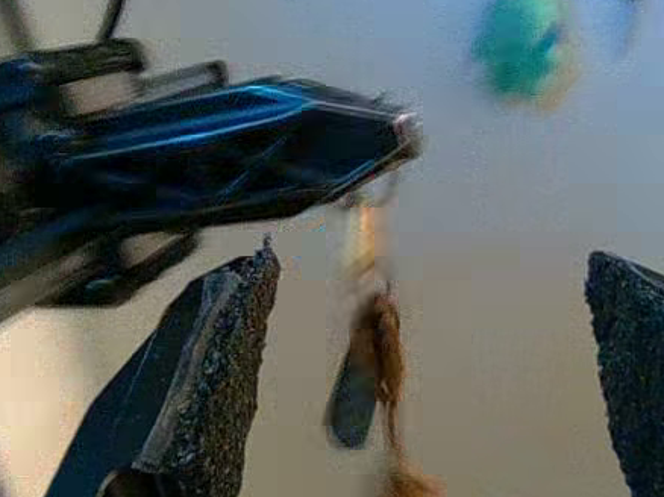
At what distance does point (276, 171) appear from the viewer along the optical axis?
115mm

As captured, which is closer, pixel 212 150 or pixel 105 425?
pixel 105 425

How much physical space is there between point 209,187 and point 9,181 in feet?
0.141

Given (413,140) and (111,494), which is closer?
(111,494)

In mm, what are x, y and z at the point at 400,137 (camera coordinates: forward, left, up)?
(112, -13, 21)

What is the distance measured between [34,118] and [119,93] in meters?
0.029

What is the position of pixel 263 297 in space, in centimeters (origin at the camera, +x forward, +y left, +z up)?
(10.8, 1.2, -0.8)

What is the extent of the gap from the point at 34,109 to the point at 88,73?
22 millimetres

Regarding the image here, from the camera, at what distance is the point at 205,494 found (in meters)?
0.078

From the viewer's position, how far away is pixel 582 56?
422 millimetres

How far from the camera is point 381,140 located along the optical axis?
0.112 metres

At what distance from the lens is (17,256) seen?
124 millimetres

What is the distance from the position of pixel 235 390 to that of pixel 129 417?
0.018m

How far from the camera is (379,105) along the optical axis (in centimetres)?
11.3

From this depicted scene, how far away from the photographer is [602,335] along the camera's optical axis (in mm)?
105

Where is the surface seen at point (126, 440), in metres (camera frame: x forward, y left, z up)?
(0.073, 0.023, -0.022)

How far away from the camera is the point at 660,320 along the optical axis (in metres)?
0.085

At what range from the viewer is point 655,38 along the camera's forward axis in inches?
15.98

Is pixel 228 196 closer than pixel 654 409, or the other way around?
pixel 654 409

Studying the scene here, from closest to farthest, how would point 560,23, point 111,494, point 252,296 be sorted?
point 111,494
point 252,296
point 560,23

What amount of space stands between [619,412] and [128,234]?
0.096m

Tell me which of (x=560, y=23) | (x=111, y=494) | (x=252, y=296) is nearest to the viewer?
(x=111, y=494)

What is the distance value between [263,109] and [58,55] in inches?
2.36
